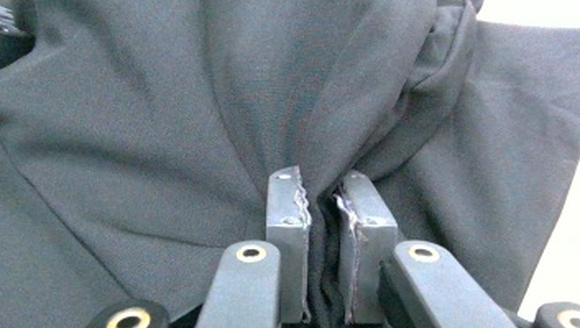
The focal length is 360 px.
1. depth check: the spot at 163,186 vs the spot at 301,130, which is farther
Reply in plain English.
Looking at the spot at 163,186 and the spot at 301,130, the one further back is the spot at 163,186.
2. depth check: the spot at 30,50 vs the spot at 199,228, which is farther
Reply in plain English.
Looking at the spot at 30,50 and the spot at 199,228, the one further back is the spot at 30,50.
3. depth check: the spot at 290,89 vs the spot at 339,130, which is farther
Reply in plain English.
Looking at the spot at 290,89 and the spot at 339,130, the one further back is the spot at 290,89.
4. What distance is the spot at 275,169 from the camera at? Use cm. Reply in plain English.
From the viewpoint of this photo, the spot at 275,169 is 11.5 centimetres away.
5. What's the as-the-crow-flies distance from the spot at 30,50 to the spot at 290,89? Use cm. Reply in plain English.
In the real scene, the spot at 30,50 and the spot at 290,89 are separated by 12.8 centimetres, point to point.
